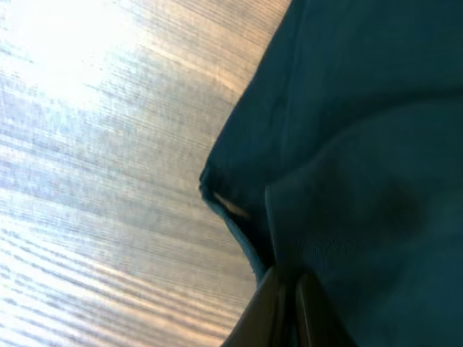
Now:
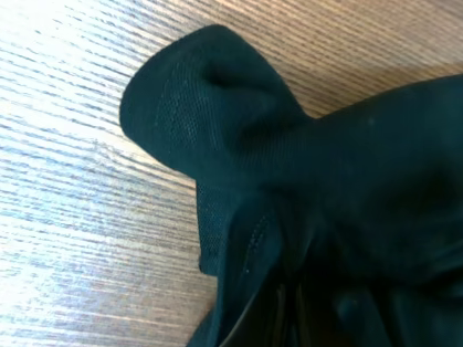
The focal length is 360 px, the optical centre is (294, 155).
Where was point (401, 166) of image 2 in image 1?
[386, 115]
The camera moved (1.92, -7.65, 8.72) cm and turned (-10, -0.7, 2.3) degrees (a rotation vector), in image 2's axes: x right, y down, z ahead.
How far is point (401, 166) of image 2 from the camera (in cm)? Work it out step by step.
In image 1: (386, 115)
Lens distortion: small
Without the rotation = (386, 115) rotated by (10, 0.7, -2.3) degrees = (391, 45)
Disparity in y = 45 − 166 = -121 px
Pixels from centre = 45 − 155 = -110 px
Depth = (focal length × move down − pixels from centre × move ahead) / disparity = (360 × (-7.65) − (-110) × 8.72) / (-121) = (-2754 − (-959.2)) / (-121) = -1794.8 / (-121) = 14.8 cm
